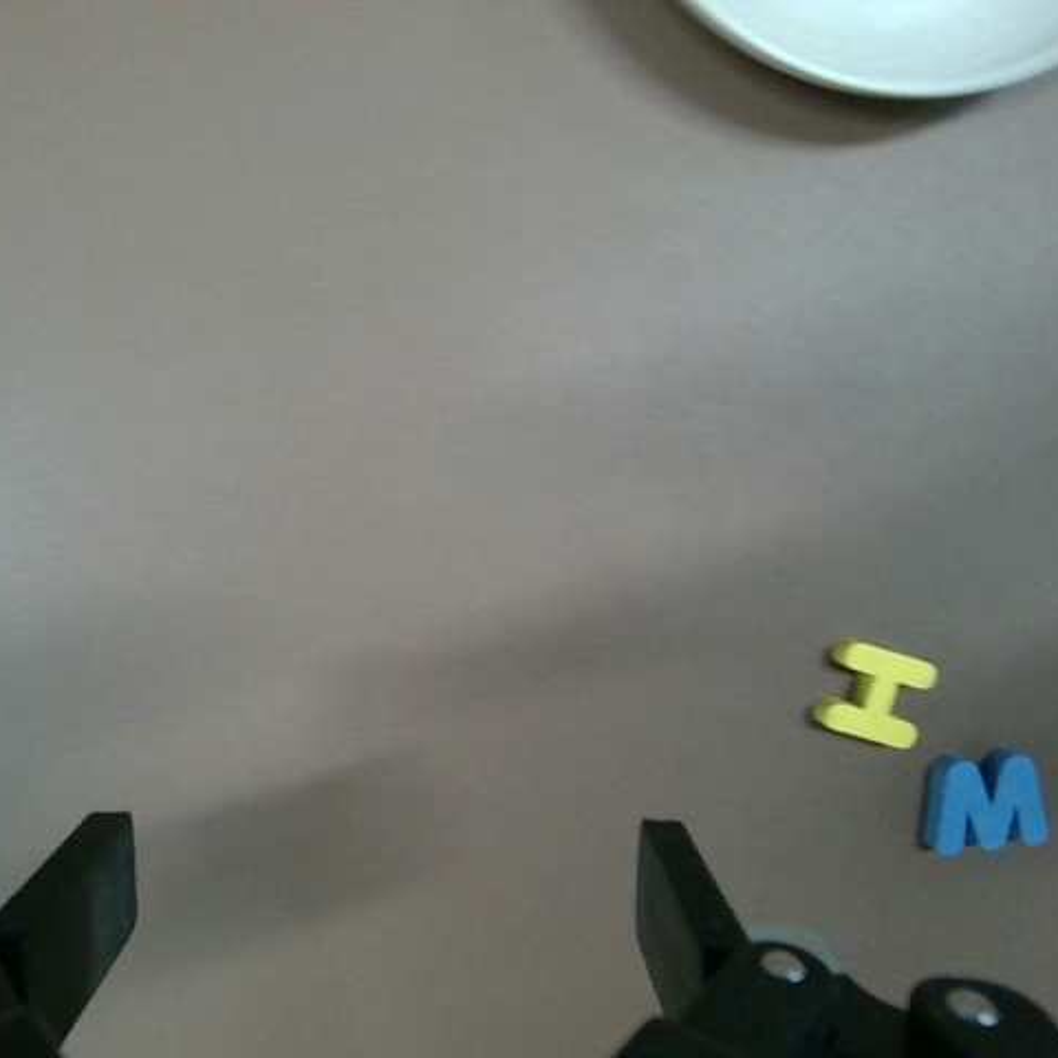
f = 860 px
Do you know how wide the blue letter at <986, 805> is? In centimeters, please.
About 3.8 centimeters, judging by the image.
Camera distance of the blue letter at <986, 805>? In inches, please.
Estimated at 11.1 inches.
